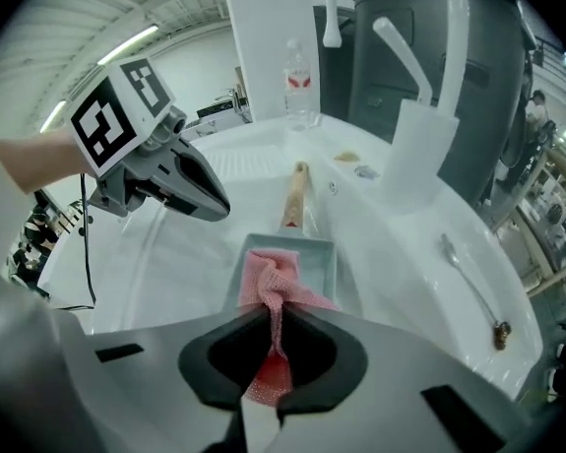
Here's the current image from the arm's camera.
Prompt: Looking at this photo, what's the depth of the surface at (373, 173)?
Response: about 0.201 m

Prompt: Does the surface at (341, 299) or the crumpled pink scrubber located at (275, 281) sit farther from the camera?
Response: the surface at (341, 299)

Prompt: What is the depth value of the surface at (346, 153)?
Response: about 0.253 m

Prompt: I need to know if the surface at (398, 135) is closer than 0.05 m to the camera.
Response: no

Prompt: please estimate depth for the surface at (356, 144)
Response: about 0.257 m

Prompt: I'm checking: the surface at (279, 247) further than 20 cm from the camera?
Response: yes

